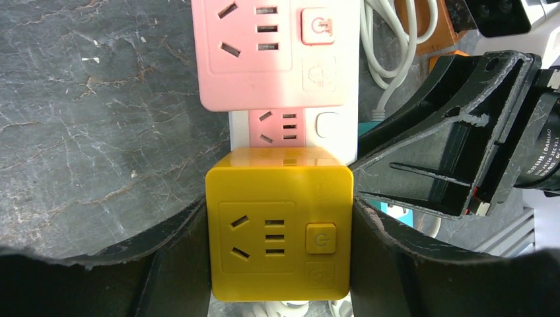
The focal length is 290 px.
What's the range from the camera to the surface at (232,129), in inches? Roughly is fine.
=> Roughly 6 inches.
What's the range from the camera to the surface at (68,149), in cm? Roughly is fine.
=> 17 centimetres or so.
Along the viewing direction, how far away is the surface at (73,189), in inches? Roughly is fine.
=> I'd say 7 inches.
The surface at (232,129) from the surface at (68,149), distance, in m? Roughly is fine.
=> Approximately 0.10 metres.
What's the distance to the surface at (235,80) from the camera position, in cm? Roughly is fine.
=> 13 centimetres, roughly.
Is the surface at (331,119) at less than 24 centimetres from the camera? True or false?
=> true
